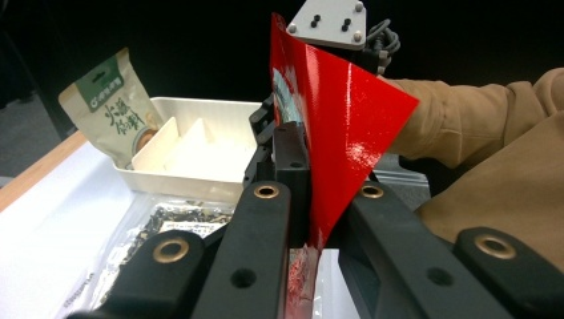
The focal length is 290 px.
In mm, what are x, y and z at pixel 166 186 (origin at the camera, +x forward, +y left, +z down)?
(404, 160, 39)

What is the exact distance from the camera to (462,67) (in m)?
0.62

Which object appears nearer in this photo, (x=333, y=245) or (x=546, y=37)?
(x=333, y=245)

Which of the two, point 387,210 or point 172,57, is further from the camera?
point 172,57

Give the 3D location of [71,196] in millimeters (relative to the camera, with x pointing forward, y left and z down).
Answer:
(428, 314, 56)

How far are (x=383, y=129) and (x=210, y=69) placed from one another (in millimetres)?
788

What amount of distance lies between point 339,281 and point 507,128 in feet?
0.92

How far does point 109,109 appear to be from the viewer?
38.8 centimetres

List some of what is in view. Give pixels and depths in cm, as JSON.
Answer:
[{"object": "red packet", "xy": [339, 113], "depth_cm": 7.8}]

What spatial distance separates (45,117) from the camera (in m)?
1.94

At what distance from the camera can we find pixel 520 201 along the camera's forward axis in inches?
11.37

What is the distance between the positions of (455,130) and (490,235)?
34.8 centimetres

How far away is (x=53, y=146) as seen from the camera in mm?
1659

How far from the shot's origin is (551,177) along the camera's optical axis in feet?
0.89

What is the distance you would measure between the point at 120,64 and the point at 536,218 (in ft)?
1.68

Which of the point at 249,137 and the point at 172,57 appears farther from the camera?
the point at 172,57

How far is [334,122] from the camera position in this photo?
0.08 meters

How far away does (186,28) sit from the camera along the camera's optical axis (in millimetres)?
753
